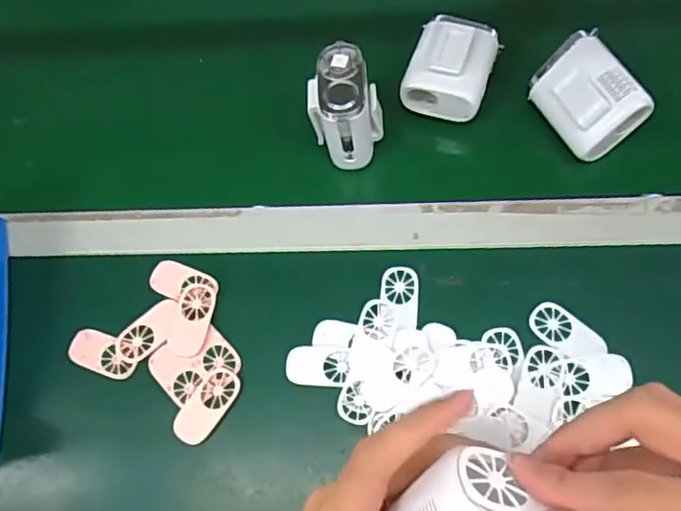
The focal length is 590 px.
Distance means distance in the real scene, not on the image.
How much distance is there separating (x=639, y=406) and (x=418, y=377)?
0.199 meters

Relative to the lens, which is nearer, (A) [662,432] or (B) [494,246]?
(A) [662,432]

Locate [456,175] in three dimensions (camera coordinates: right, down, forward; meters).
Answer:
(0.110, -0.076, 0.556)

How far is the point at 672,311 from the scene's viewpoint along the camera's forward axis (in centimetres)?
43.4

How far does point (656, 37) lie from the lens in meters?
0.883

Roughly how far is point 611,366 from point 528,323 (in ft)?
0.209

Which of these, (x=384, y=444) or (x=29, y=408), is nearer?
(x=384, y=444)

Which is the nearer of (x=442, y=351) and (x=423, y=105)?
(x=442, y=351)

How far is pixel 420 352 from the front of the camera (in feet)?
1.379

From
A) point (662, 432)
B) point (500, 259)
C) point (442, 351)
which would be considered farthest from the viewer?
point (500, 259)

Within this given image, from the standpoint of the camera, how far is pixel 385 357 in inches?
17.02

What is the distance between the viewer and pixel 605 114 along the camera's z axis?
1.482ft

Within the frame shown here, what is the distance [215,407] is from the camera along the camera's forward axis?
44.4 centimetres

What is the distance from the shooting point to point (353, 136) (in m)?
0.474

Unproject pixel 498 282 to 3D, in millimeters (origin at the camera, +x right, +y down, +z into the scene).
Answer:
(125, 21, 461)

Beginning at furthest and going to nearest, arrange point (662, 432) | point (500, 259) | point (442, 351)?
point (500, 259)
point (442, 351)
point (662, 432)

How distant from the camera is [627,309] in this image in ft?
1.447

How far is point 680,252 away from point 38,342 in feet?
1.701

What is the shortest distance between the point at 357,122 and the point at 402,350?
18.2cm

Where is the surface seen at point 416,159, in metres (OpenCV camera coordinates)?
(0.071, -0.089, 0.548)

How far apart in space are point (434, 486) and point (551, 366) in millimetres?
210

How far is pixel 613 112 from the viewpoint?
1.474ft

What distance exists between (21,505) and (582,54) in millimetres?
549
